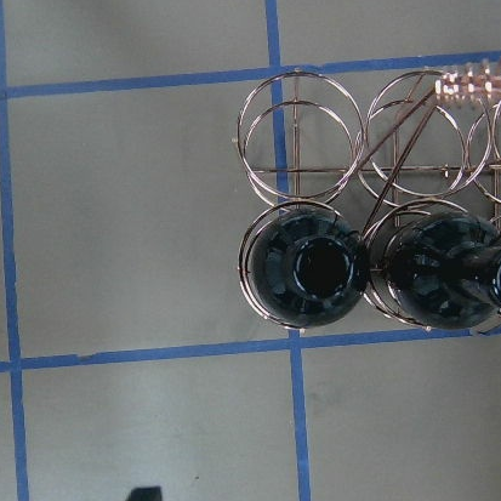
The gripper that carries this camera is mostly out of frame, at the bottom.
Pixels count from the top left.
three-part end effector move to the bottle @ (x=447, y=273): right by 0.074 m; up by 0.053 m; forward by 0.153 m
